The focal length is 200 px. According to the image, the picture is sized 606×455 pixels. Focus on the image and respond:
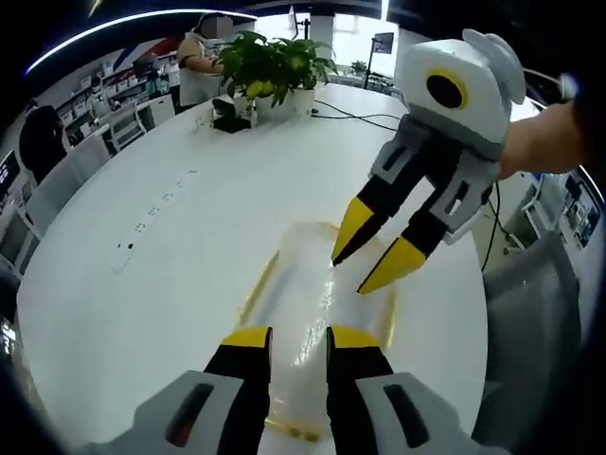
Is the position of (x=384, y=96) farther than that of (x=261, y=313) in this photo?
Yes

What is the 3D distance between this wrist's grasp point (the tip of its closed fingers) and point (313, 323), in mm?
87

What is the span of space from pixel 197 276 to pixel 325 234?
18.0 centimetres

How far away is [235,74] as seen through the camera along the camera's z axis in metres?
0.435

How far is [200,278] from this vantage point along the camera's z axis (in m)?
0.224

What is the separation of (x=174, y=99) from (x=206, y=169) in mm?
3514

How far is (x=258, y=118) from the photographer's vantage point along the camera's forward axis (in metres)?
0.585

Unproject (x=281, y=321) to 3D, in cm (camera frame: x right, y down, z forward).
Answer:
(-1.9, 9.2, 19.8)

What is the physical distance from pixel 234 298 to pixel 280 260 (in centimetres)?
7.4

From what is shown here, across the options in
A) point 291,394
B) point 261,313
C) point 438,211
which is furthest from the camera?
point 261,313

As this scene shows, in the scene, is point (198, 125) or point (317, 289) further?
point (198, 125)

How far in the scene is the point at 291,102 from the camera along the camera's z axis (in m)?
0.522

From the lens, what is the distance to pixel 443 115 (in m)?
0.084

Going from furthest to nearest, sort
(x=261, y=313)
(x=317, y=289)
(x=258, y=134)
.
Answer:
(x=258, y=134) → (x=317, y=289) → (x=261, y=313)

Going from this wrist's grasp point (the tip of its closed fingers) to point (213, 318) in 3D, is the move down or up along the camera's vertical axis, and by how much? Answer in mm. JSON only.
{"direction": "down", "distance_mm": 42}

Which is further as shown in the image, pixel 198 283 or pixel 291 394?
pixel 198 283

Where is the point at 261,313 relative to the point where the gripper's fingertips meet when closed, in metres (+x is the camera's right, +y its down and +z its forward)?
(-0.039, 0.034, 0.078)

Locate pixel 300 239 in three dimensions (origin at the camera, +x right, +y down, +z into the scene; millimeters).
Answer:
(1, 6, 269)

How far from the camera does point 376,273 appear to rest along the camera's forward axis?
4.64 inches

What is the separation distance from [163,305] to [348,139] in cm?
54.9

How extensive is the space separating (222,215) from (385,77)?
362.7cm

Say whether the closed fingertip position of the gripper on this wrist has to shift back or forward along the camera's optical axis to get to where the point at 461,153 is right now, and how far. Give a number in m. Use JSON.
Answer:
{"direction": "back", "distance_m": 0.028}

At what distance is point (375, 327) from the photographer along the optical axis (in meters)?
0.194

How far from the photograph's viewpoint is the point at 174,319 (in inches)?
7.32

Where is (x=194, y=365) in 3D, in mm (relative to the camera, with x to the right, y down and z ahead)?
(-111, 137, 156)

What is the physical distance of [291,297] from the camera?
0.217 metres

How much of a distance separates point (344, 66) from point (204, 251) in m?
4.727
